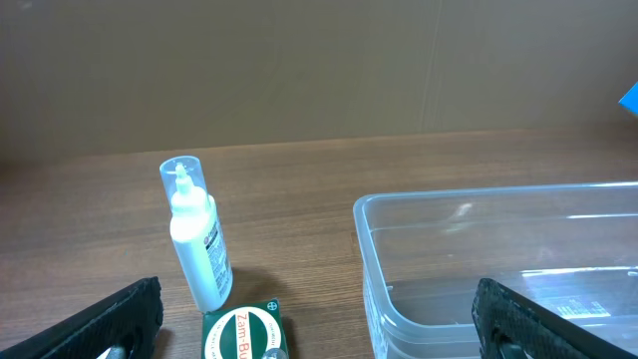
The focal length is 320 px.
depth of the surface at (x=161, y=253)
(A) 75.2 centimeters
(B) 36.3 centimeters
(B)
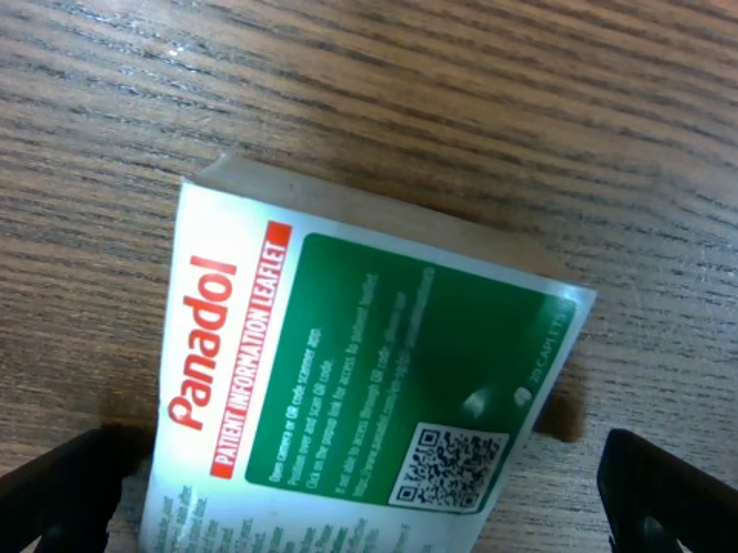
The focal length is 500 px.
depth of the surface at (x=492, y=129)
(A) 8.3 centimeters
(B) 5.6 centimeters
(A)
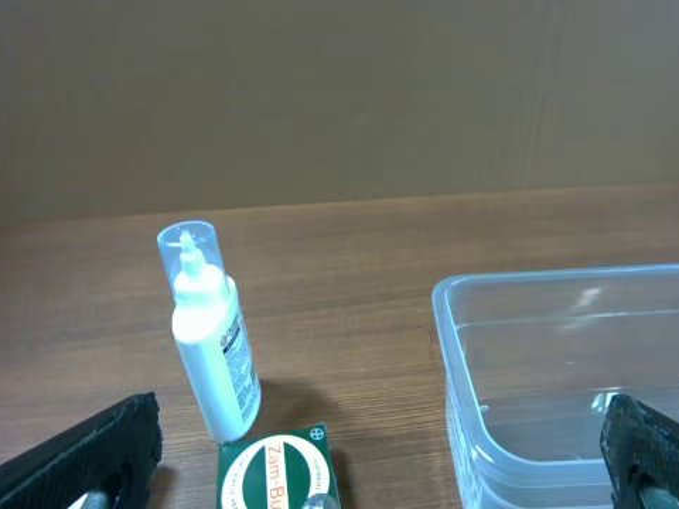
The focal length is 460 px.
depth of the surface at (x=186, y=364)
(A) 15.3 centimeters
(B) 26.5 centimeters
(B)
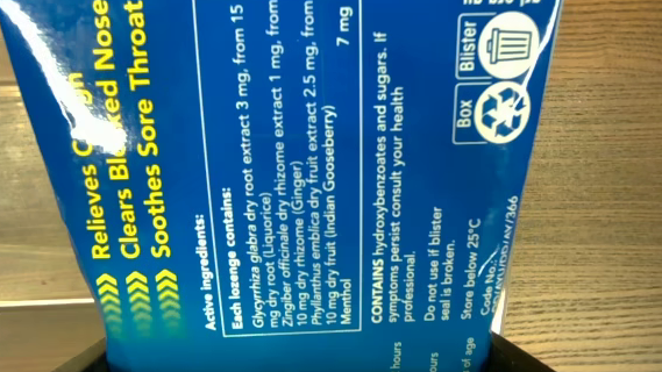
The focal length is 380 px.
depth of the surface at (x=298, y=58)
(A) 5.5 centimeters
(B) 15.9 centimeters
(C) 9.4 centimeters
(A)
